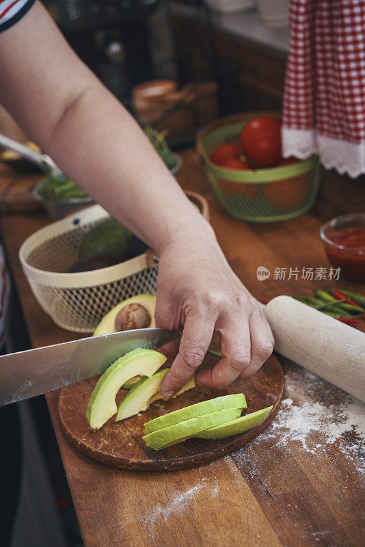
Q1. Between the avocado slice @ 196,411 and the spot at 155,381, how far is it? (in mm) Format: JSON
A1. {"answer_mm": 71}

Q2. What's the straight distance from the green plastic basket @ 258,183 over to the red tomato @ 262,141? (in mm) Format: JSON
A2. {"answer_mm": 71}

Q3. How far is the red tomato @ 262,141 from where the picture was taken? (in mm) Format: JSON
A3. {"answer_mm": 1184}

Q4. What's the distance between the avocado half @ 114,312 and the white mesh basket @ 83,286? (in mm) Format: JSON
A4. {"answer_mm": 53}

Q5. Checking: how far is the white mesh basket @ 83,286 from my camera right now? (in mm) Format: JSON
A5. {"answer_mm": 990}

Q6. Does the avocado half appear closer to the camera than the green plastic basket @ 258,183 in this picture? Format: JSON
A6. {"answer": true}

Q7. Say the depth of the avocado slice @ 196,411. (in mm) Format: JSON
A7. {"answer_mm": 835}

